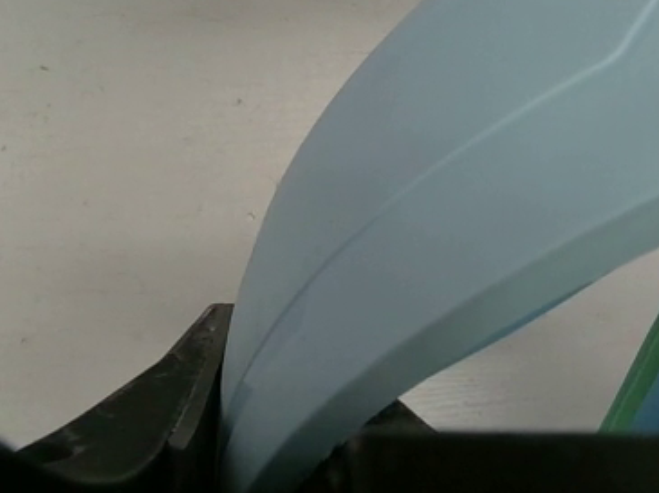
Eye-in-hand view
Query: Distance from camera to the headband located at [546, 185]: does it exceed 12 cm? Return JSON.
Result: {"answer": false}
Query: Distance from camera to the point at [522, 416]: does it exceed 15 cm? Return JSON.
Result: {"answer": true}
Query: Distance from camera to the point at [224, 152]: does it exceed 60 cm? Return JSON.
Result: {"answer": false}
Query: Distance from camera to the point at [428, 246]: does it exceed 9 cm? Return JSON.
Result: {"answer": false}
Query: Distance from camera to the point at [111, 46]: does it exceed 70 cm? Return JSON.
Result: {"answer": false}
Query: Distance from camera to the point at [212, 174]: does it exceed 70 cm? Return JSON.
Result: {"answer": false}
